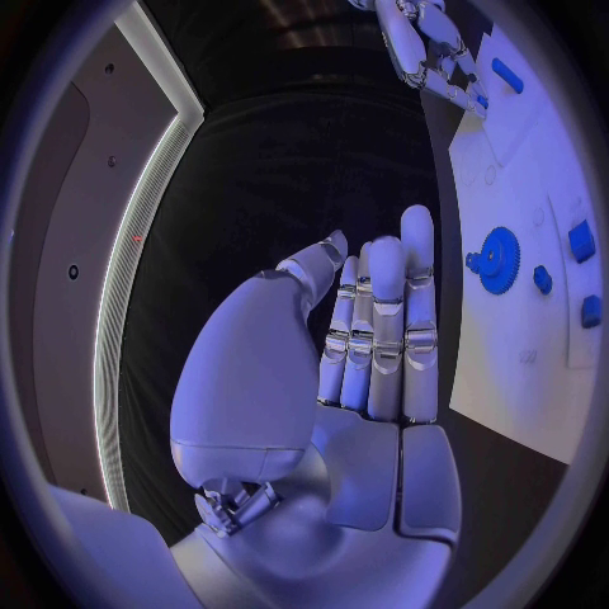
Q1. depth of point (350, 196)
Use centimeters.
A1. 66.2 centimeters.

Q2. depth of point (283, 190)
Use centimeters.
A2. 74.0 centimeters.

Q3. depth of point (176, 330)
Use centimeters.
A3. 81.2 centimeters.

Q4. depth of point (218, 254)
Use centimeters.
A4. 78.9 centimeters.

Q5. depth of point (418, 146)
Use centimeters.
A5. 61.6 centimeters.

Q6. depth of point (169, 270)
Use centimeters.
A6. 88.2 centimeters.

